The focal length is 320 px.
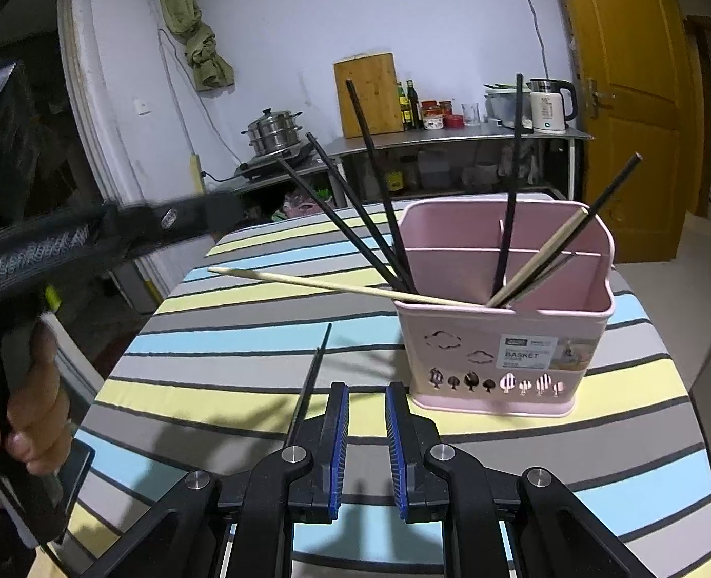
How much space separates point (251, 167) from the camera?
1.278 m

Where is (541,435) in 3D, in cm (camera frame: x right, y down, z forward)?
(14.1, 10.8, 19.0)

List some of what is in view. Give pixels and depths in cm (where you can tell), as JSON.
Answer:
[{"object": "single black chopstick", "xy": [310, 380], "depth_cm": 29.7}, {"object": "striped table", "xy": [614, 493]}, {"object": "pale wooden chopstick", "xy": [326, 284]}, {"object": "pink utensil basket", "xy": [505, 349], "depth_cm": 18.0}]

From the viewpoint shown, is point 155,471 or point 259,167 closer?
point 155,471

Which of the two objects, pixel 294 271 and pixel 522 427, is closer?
pixel 522 427

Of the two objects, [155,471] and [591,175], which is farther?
[591,175]

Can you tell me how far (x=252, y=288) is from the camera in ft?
1.564

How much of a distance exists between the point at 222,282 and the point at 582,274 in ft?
1.725

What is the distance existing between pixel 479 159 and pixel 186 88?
1.563m

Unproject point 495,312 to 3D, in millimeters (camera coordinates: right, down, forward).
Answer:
(78, 12, 165)

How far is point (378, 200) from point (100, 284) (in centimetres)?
301.5

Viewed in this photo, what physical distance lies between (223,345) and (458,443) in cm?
30.2

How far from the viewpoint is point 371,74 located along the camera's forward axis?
4.213ft

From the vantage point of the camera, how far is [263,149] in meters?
1.324

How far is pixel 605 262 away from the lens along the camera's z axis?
155mm

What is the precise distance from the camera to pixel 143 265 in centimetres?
124.7

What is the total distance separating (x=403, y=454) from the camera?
0.245 ft

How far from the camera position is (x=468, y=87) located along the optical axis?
1.264 meters
